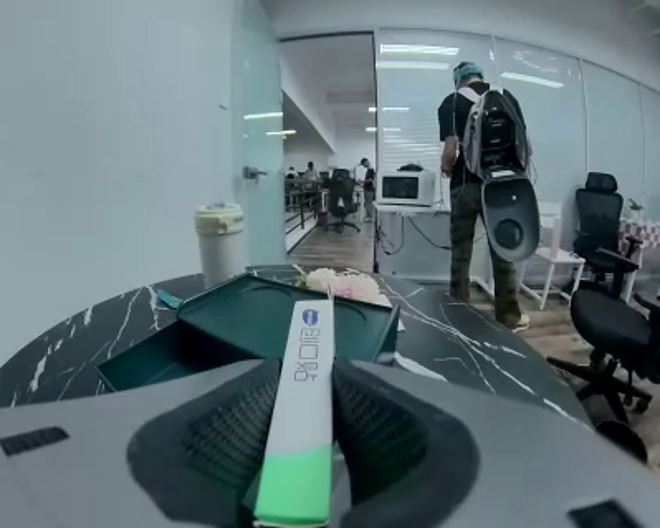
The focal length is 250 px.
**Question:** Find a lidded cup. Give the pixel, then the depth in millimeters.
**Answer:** (217,244), 400 mm

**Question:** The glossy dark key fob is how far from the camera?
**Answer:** The camera can't see the glossy dark key fob from here.

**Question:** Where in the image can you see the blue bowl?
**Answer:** I can't spot any blue bowl.

